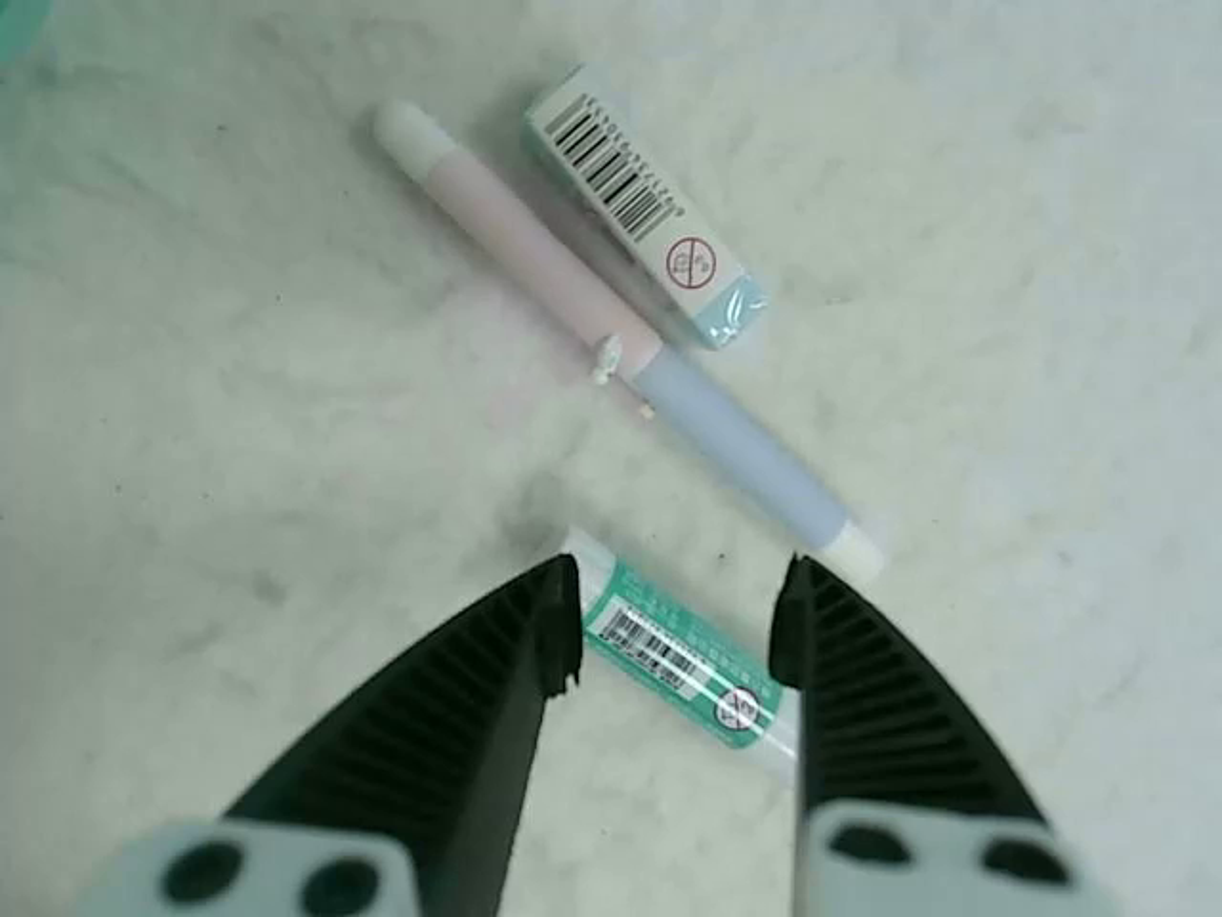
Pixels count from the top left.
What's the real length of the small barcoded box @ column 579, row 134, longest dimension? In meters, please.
approximately 0.06 meters

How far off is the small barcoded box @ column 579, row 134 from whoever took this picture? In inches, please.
approximately 7 inches

